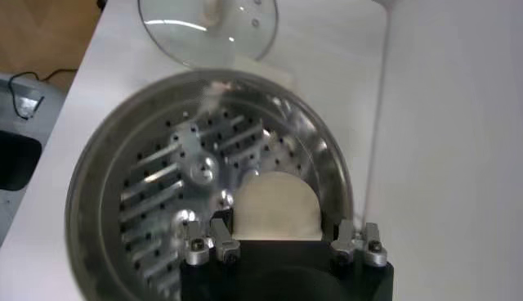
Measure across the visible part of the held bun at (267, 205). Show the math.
True size ≈ 7.1 cm
Edges: (234, 205), (319, 206)
Apparent size = √((319 - 234)² + (206 - 205)²) = 85 px
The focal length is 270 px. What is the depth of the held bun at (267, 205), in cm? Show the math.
Distance = focal length · true size / apparent size = 270 · 7.1 / 85 = 22.6 cm
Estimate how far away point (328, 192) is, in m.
0.33
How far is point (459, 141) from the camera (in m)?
0.39
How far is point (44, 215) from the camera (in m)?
0.42
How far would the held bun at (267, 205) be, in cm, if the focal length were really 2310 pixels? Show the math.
Distance = focal length · true size / apparent size = 2310 · 7.1 / 85 = 193.0 cm
